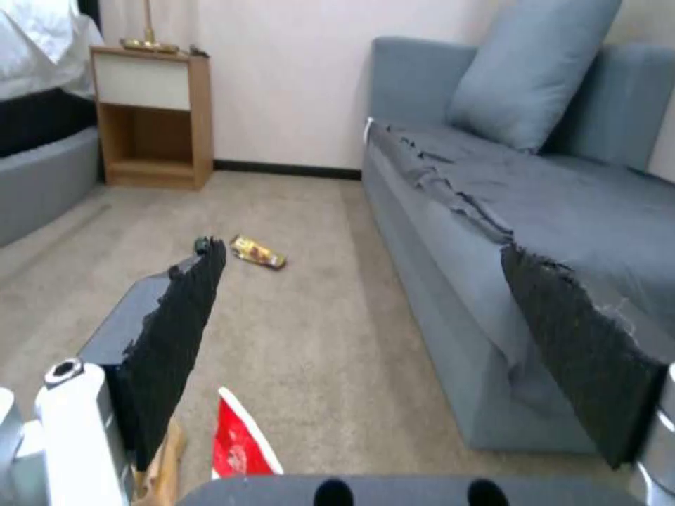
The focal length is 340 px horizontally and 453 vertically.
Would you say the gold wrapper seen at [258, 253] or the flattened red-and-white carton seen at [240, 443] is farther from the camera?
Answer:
the gold wrapper
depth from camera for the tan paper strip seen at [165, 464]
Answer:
0.51 m
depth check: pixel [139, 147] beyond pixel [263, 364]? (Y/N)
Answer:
Y
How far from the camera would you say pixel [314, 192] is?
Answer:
1.71 m
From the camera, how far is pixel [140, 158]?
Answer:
1.62 m
